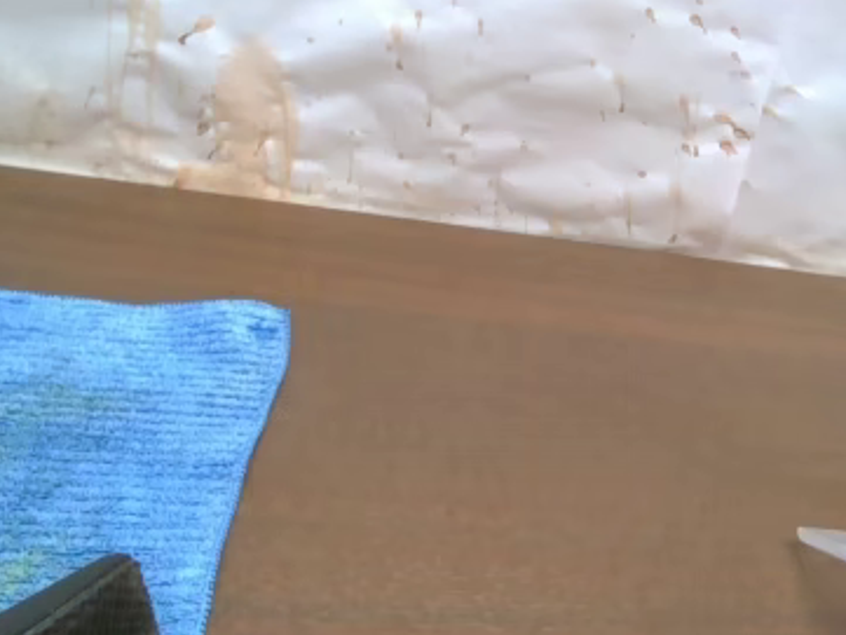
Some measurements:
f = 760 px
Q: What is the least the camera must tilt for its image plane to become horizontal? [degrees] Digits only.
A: 59
